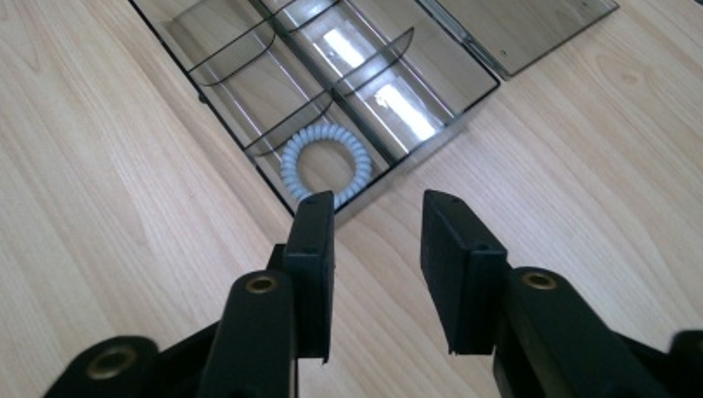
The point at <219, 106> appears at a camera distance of 0.234 m.
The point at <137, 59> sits 0.242 m from the camera.
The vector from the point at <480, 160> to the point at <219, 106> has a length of 0.165 m.
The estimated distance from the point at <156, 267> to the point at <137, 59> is 0.136 m.
